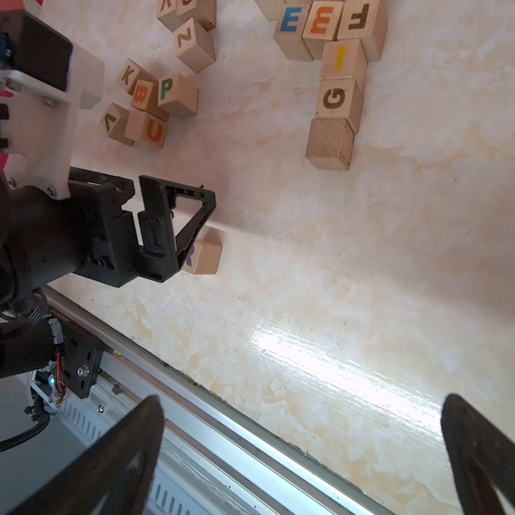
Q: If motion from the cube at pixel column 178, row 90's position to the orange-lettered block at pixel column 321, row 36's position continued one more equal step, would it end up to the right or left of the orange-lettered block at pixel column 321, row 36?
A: right
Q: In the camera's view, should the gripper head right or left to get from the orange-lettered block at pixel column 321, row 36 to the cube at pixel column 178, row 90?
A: left
